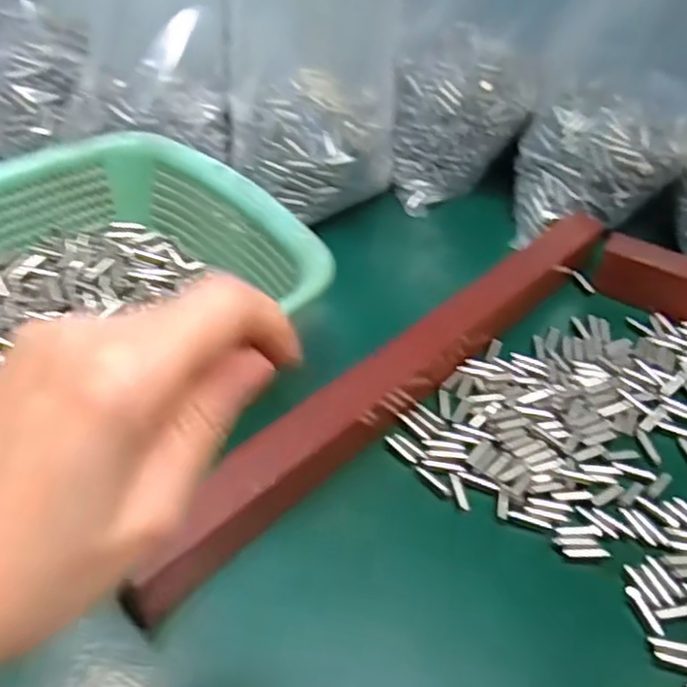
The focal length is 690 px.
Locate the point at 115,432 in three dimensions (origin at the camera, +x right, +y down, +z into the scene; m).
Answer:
(-0.051, 0.020, 0.155)

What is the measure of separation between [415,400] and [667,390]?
16.0 centimetres

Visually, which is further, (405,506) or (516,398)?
(516,398)

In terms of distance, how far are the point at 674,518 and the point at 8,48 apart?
56.6 cm

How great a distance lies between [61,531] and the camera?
153 millimetres

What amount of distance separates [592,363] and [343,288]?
0.234 meters

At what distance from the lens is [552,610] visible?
0.330m

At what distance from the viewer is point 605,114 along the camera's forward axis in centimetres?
49.3

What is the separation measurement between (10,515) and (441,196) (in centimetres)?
47.0

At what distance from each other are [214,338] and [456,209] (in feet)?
1.518

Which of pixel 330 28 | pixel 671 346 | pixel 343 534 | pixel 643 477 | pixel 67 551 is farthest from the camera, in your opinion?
pixel 330 28

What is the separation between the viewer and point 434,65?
544 mm

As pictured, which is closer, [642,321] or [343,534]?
[343,534]

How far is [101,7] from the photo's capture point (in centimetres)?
47.0

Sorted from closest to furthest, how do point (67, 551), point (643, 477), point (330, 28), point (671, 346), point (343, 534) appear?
point (67, 551) → point (343, 534) → point (643, 477) → point (671, 346) → point (330, 28)

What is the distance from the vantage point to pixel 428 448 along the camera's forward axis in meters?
0.384

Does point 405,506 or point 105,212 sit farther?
point 105,212

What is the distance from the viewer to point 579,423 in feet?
1.325

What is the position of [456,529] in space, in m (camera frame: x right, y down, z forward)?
(0.058, 0.094, 0.356)

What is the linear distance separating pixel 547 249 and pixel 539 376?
92 mm

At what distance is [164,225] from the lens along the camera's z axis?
0.489 metres

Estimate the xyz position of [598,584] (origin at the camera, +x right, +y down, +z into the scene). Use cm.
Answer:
(12.2, 11.6, 33.9)

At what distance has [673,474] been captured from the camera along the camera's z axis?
1.273ft
